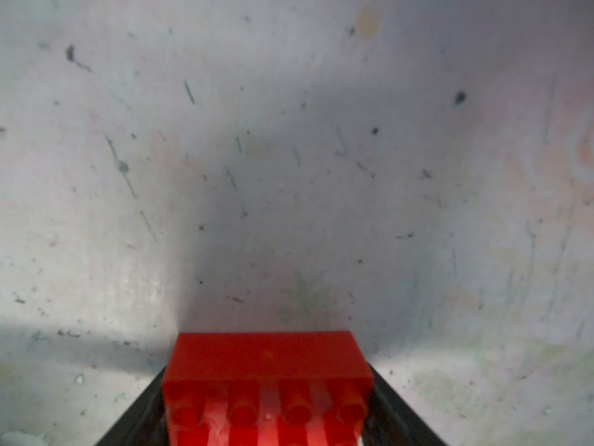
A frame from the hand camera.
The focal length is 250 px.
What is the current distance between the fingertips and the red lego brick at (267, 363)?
22mm

